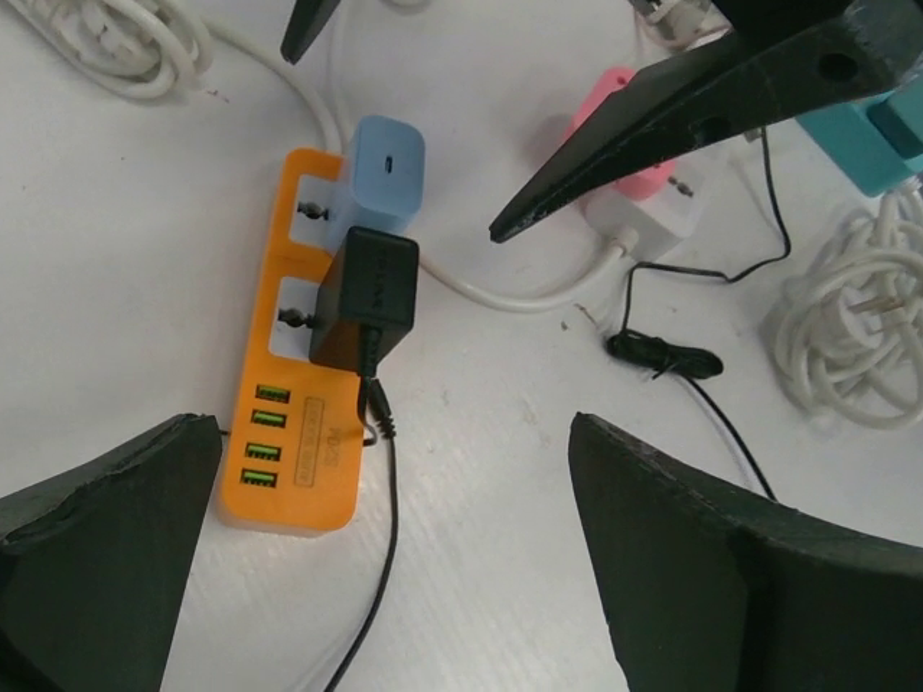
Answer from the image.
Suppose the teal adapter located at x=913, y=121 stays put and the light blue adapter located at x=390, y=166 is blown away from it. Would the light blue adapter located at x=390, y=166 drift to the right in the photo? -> no
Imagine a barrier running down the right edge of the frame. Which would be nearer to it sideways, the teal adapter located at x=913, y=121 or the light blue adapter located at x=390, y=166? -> the teal adapter
